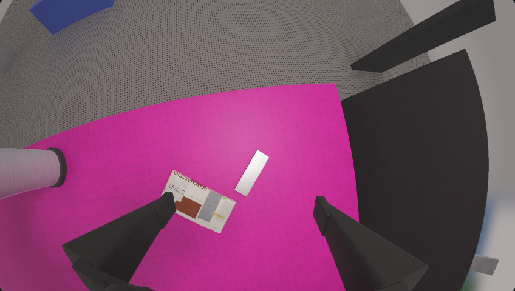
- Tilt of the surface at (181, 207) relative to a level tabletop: 0°
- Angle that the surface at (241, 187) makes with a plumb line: 90°
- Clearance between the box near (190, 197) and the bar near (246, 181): 0.7 inches
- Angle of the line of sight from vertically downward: 15°
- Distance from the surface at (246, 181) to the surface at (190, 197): 4.2 inches
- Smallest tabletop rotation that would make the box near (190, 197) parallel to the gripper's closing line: 26°
